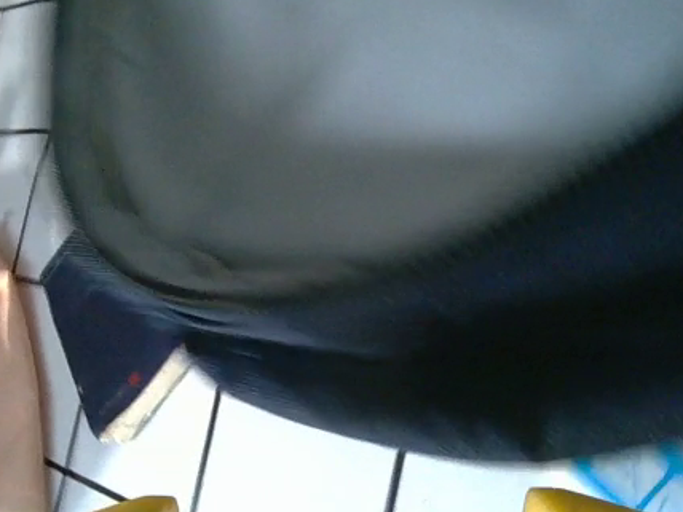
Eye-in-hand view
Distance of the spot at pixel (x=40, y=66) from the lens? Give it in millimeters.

447 mm

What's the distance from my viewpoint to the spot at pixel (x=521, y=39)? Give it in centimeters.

23.9 cm

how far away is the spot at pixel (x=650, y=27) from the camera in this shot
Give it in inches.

8.4 in

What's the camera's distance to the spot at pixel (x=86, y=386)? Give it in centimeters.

32.8 cm

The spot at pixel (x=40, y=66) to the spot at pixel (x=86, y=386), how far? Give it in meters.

0.247 m

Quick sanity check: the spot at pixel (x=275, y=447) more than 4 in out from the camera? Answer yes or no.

yes

